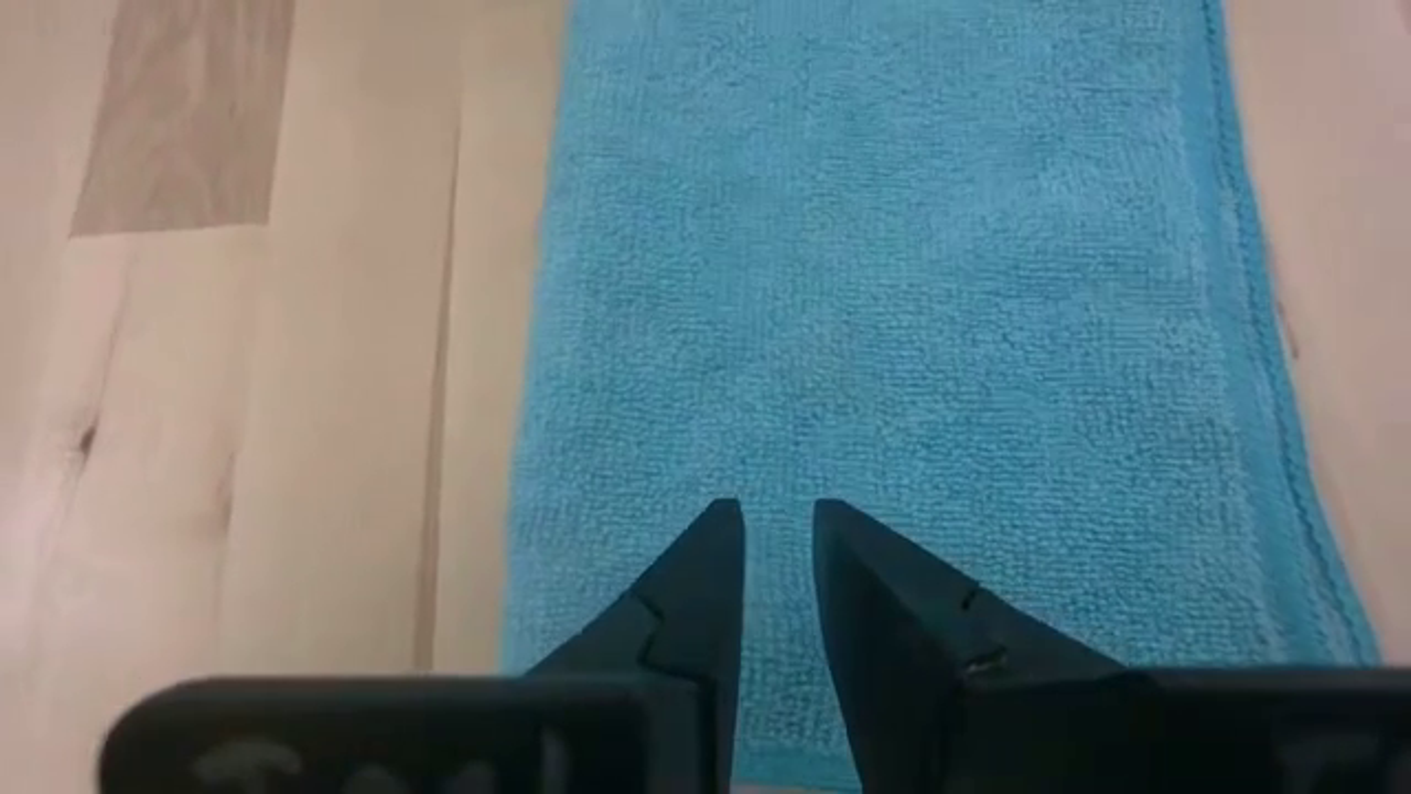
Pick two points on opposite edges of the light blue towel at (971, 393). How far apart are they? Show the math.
Physical size ≈ 15.3 cm
Endpoints: (528, 393), (1290, 393)
Size in the image = 1290 − 528 = 762 px
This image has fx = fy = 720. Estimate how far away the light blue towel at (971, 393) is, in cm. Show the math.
Distance from the camera = focal length × physical size / size in the image = 720 × 15.3 / 762 = 14.5 cm
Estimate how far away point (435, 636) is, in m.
0.136
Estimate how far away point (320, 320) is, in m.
0.155
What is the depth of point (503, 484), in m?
0.143
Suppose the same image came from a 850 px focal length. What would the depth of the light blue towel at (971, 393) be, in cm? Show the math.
Distance from the camera = focal length × physical size / size in the image = 850 × 15.3 / 762 = 17.1 cm
